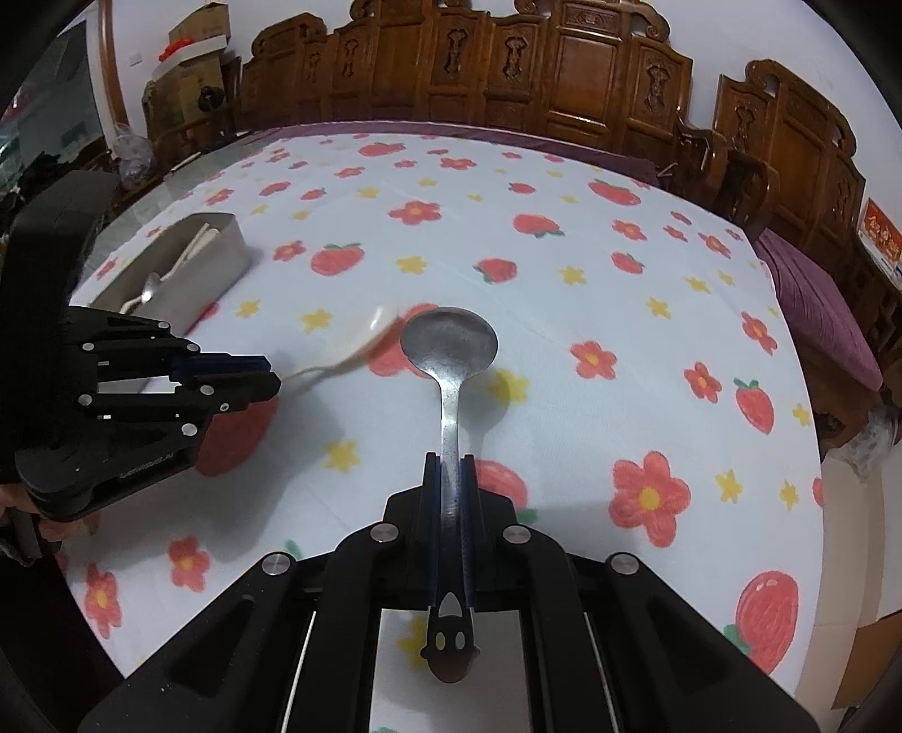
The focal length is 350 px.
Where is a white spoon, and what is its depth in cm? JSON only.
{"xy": [345, 347], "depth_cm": 22.6}
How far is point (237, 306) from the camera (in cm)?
25.6
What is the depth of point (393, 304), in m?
0.251
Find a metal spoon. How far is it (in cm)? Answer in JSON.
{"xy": [449, 344], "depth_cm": 15.3}
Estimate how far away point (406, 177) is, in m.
0.401
